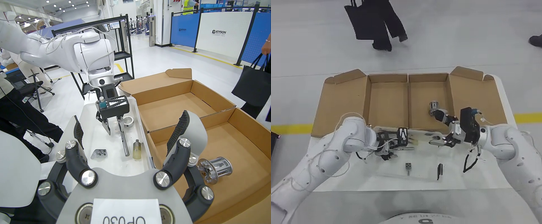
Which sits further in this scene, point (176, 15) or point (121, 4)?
point (121, 4)

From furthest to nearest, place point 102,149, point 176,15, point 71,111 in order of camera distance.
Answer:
point 176,15, point 71,111, point 102,149

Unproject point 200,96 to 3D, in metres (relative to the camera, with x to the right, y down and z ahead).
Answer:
(0.326, -0.070, 0.457)

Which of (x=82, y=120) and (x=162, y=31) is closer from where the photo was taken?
(x=82, y=120)

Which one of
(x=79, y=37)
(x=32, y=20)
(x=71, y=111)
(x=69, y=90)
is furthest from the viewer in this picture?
(x=32, y=20)

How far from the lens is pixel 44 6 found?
389.2 centimetres

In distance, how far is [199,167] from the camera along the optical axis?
0.244 m

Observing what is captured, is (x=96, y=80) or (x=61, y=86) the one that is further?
(x=61, y=86)

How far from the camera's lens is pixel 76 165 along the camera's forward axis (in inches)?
2.68

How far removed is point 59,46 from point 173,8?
4.841 m

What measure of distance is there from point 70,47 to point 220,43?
3.902 m

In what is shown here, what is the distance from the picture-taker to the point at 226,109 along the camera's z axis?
31.7cm

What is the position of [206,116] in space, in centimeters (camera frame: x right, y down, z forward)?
(23.8, 1.6, 31.0)

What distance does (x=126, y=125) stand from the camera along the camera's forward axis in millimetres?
388

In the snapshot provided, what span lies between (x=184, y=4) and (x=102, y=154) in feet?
16.732

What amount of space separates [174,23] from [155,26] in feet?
2.333

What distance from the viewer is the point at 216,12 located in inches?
91.09

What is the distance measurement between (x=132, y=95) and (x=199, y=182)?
1.308ft

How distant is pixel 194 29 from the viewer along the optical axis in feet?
10.113

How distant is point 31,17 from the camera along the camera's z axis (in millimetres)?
3822

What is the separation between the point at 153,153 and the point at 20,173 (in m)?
0.354

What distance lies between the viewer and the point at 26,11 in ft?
11.652

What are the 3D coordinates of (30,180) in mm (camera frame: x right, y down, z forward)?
(-289, 197, 280)
